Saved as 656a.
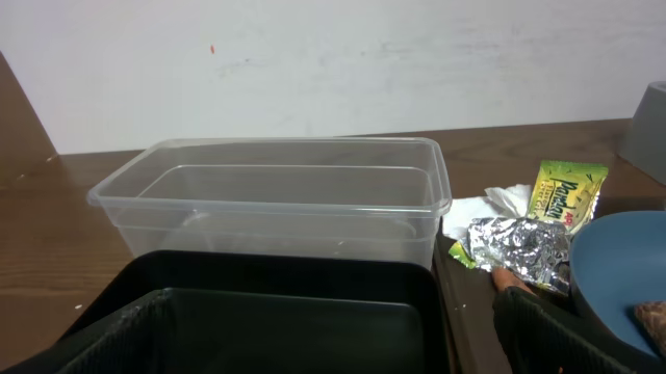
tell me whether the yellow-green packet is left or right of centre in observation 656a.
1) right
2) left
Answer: 1
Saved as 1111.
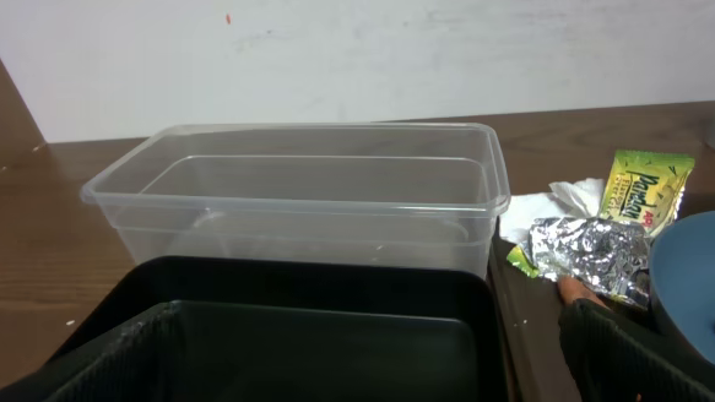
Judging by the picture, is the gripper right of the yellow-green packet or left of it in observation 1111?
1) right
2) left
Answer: 2
